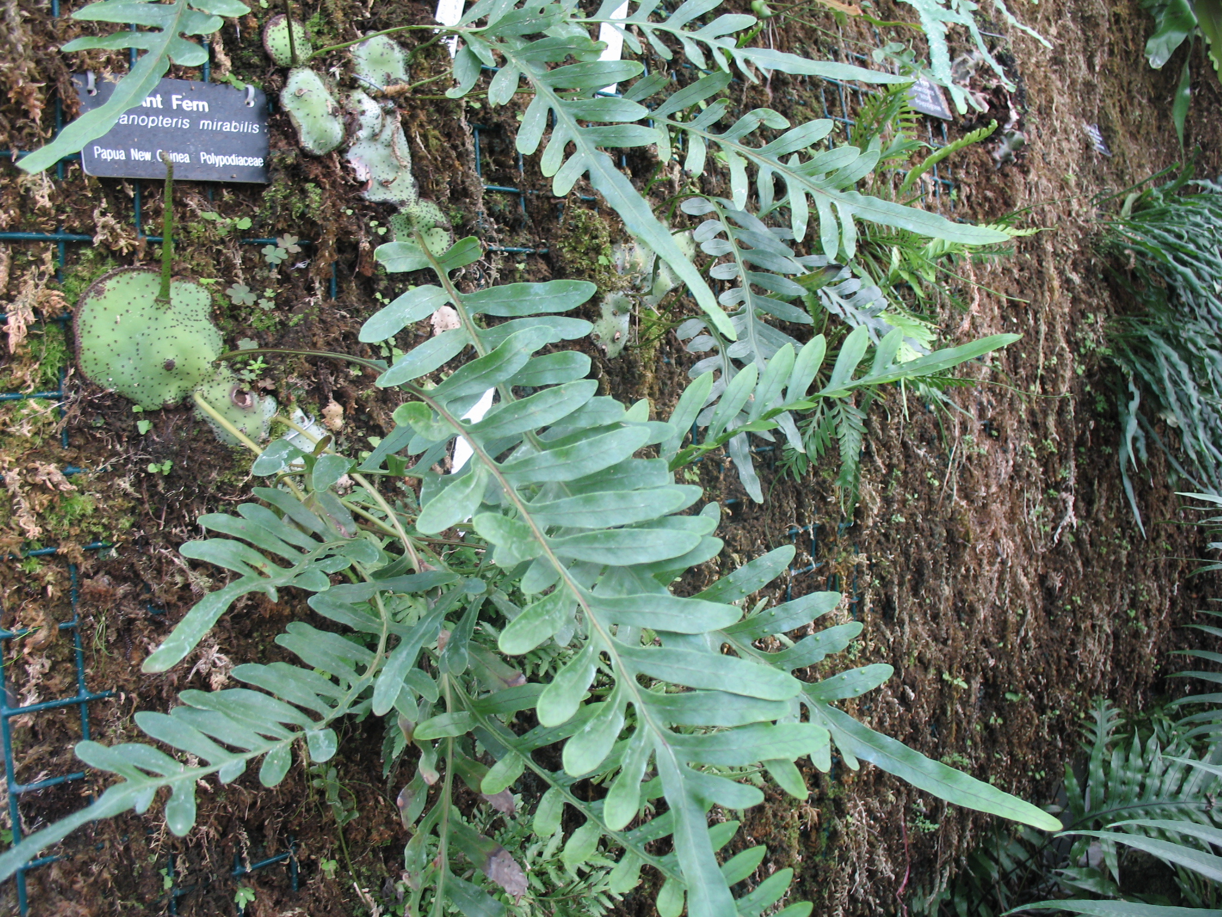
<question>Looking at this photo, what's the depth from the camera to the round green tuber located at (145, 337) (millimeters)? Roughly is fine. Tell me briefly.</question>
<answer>Maybe 441 mm.</answer>
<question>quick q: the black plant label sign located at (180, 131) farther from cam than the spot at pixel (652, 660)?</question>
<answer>yes</answer>
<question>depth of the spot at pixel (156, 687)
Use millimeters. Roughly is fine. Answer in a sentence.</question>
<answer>It's roughly 438 mm from the lens.</answer>
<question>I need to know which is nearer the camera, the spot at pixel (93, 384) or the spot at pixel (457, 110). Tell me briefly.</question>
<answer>The spot at pixel (93, 384).</answer>
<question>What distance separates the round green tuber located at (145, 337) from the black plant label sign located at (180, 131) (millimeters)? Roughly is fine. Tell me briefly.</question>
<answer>Best guess: 111 mm.</answer>
